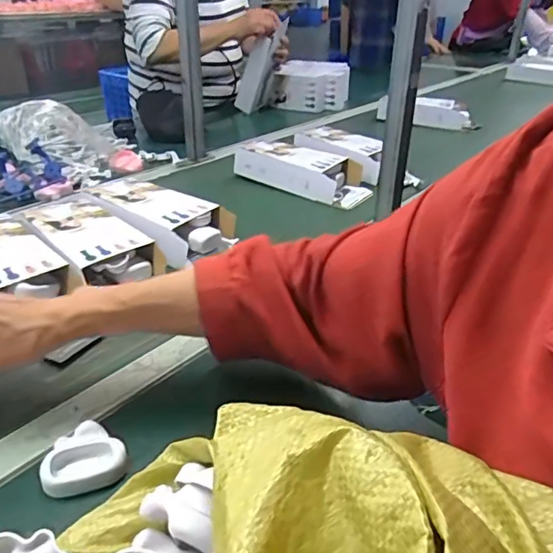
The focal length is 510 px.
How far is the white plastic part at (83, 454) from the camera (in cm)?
40.4
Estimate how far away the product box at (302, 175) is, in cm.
94.1
